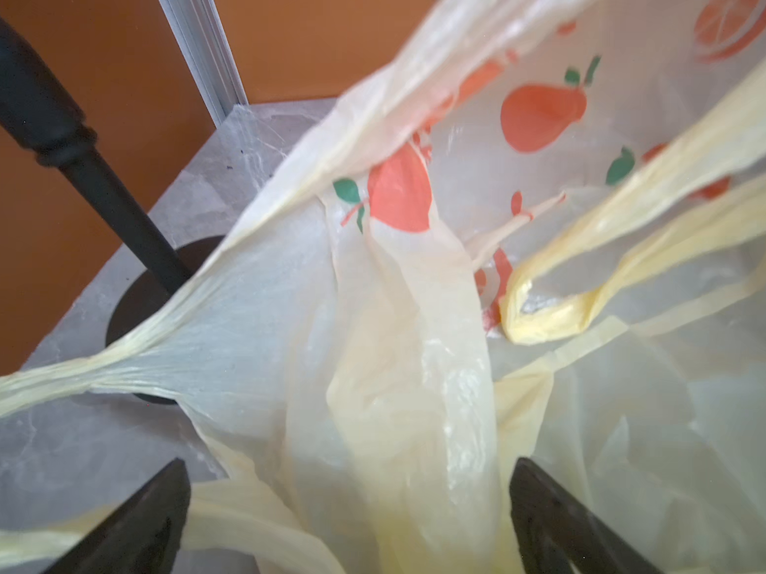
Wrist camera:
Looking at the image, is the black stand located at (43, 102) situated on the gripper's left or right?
left
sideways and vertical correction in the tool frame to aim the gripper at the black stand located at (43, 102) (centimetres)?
left 10.8, up 9.1
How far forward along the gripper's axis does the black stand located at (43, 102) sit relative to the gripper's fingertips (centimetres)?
6.8
